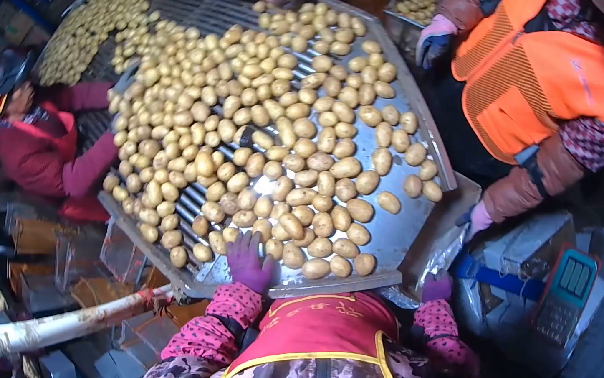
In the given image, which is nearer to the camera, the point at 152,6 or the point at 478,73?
the point at 478,73

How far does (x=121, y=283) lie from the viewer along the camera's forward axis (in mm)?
794

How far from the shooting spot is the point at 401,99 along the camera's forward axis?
64.8cm

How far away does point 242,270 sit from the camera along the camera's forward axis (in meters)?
0.563

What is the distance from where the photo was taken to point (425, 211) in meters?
0.617

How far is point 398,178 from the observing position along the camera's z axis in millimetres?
636

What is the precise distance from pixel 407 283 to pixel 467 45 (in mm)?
765

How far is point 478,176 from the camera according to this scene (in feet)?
2.527

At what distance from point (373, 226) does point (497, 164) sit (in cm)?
43.6

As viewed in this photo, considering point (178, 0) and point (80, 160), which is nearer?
point (80, 160)

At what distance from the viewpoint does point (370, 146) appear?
659mm

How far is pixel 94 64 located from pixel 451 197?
5.071ft

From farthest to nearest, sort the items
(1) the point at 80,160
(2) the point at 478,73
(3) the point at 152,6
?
(3) the point at 152,6 → (1) the point at 80,160 → (2) the point at 478,73

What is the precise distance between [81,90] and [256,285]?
89.4 cm

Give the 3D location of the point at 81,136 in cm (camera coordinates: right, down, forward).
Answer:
(-81.6, -18.1, 67.9)

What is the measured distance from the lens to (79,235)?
143.5cm

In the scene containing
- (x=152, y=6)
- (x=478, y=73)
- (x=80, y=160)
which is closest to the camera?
(x=478, y=73)

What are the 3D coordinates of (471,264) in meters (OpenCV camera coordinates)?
(0.746, 0.342, 0.920)

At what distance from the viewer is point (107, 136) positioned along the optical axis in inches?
23.30

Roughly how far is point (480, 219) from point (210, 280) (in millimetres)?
753

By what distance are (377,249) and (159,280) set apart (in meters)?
0.753

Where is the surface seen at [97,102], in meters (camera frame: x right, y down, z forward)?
(-0.748, -0.305, 0.683)
